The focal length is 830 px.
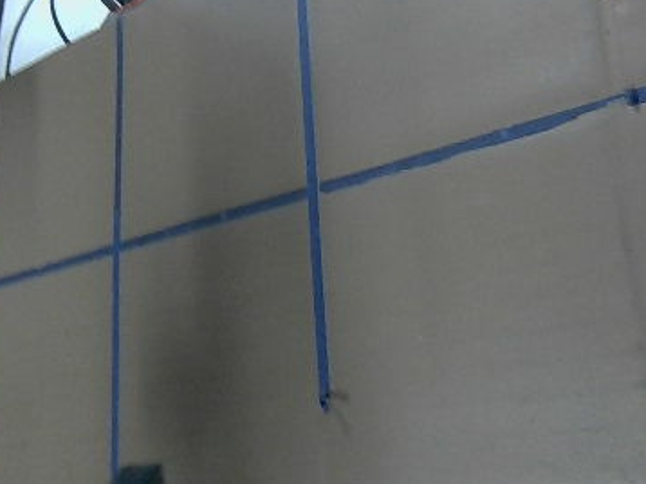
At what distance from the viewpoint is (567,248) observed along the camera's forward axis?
1.668 feet

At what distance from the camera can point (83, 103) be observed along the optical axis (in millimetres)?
857

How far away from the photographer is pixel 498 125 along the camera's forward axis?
0.549 meters

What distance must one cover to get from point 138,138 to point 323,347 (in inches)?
11.90

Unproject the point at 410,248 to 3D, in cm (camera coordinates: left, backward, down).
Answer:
(-6.1, -58.2, 0.4)

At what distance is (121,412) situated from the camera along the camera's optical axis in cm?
75.4

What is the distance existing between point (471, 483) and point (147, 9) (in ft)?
1.773

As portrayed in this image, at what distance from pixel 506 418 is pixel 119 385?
0.377m

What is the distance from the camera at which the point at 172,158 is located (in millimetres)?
758

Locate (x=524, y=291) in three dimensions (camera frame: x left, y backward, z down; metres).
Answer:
(-0.126, -0.524, 0.031)

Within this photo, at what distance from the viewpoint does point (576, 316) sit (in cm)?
50.1

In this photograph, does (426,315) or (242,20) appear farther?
(242,20)

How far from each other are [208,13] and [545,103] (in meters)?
0.355

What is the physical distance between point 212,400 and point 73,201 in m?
0.282

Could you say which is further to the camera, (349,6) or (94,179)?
(94,179)

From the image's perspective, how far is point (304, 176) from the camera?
0.654m

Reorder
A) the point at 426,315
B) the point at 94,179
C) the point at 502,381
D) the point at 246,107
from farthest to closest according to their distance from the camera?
the point at 94,179
the point at 246,107
the point at 426,315
the point at 502,381

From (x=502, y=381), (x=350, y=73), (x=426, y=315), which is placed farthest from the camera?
(x=350, y=73)

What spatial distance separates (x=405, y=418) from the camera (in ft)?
1.863

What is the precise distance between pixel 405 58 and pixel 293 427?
283 millimetres

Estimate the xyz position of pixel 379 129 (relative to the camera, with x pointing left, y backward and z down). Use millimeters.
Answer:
(-42, -612, -83)

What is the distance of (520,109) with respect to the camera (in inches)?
21.27

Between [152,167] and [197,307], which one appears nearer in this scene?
[197,307]
